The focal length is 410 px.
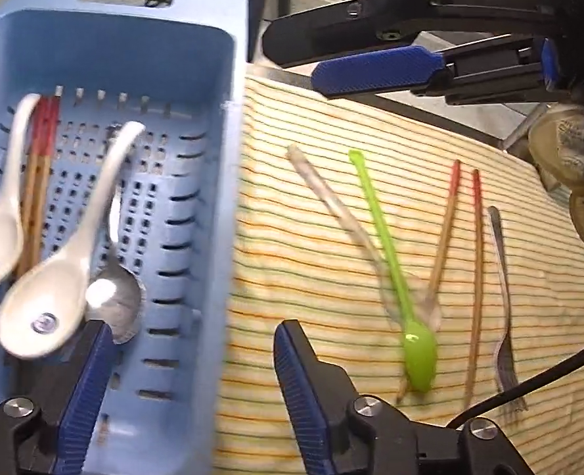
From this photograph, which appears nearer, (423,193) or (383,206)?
(383,206)

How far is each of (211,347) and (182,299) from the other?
3.19 inches

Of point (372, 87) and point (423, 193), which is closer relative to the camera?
point (372, 87)

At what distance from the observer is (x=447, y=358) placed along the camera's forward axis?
0.247 metres

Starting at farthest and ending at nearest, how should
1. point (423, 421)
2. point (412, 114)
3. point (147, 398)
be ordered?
point (412, 114) → point (423, 421) → point (147, 398)

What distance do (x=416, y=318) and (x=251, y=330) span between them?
109mm

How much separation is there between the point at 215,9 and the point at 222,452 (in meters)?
0.278

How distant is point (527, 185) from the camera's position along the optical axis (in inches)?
15.38

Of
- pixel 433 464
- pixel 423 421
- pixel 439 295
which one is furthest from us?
pixel 439 295

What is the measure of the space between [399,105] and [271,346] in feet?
1.045

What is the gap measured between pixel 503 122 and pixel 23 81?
59.1 centimetres

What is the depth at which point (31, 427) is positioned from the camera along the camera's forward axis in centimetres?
6.3

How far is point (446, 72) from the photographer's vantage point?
5.89 inches

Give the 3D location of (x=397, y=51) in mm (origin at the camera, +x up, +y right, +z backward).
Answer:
(72, 45, -146)

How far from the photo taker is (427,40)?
453 mm

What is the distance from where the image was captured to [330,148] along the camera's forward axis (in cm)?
29.4

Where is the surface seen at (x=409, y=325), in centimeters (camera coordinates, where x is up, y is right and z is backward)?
(-5.3, 7.4, -23.8)

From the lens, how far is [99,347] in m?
0.098

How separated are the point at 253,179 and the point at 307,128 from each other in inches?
2.87

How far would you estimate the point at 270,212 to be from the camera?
24.3 centimetres

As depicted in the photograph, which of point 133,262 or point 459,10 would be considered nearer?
point 459,10

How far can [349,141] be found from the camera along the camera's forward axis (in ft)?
1.007

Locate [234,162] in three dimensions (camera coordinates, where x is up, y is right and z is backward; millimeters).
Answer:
(35, -27, -187)
